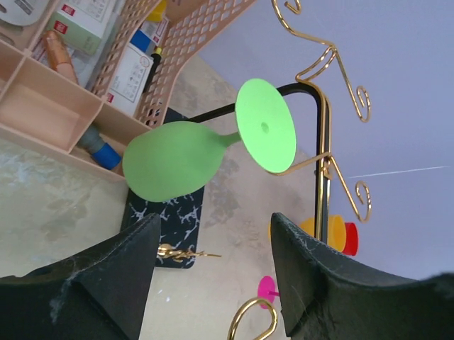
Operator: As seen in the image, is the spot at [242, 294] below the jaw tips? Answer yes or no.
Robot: Yes.
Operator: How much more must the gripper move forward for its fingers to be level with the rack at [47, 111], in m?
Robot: 0.196
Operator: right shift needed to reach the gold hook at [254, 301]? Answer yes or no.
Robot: Yes.
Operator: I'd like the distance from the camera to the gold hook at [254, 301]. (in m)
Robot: 0.188
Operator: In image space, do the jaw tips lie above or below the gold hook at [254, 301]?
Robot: Above.
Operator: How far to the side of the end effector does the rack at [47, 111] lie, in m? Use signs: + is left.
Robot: 0.211
